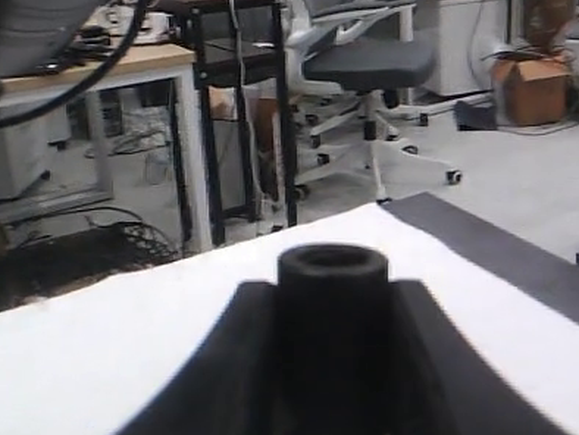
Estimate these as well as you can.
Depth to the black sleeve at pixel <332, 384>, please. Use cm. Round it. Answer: It's 11cm away.
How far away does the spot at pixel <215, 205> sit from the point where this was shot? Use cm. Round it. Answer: Approximately 215cm.
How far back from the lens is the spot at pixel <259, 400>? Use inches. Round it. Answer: Depth: 4in.
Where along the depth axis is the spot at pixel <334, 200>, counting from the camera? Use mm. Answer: Approximately 2776mm.
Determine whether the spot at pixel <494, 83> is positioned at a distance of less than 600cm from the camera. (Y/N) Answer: Y.
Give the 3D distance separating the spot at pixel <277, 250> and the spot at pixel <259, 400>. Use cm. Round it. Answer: 62cm or so.
